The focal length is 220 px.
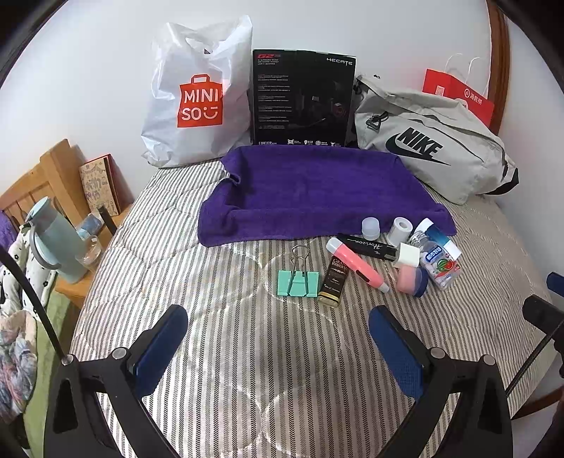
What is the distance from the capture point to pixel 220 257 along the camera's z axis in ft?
0.84

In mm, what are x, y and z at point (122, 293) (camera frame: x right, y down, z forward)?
(-194, 61, 212)

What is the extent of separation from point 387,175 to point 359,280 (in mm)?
273

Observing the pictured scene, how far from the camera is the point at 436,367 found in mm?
54

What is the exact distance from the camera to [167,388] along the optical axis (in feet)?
0.48

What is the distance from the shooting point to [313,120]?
411mm

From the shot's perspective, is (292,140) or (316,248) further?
(292,140)

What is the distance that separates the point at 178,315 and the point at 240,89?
0.40m

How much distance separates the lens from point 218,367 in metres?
0.17

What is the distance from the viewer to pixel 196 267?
0.797ft

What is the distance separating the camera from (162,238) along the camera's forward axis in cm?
27.6

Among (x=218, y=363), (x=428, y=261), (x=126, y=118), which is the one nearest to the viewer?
(x=218, y=363)

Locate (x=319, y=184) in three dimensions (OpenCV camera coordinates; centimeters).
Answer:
(6.9, -10.1, 35.2)

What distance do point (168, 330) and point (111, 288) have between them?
0.21m

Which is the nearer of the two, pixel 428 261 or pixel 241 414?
pixel 241 414

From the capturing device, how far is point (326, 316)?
0.667ft

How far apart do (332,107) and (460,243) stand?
1.215 feet

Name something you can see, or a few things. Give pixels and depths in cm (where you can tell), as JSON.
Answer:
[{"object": "white cap", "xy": [370, 228], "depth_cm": 24.8}, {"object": "folded purple terry towel", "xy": [310, 190], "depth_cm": 33.9}, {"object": "wooden nightstand", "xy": [79, 289]}, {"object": "watermelon label", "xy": [441, 264], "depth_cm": 20.4}, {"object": "mint-green metal binder clip", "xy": [298, 280], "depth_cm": 21.9}, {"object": "gold label", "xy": [333, 282], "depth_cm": 22.0}]
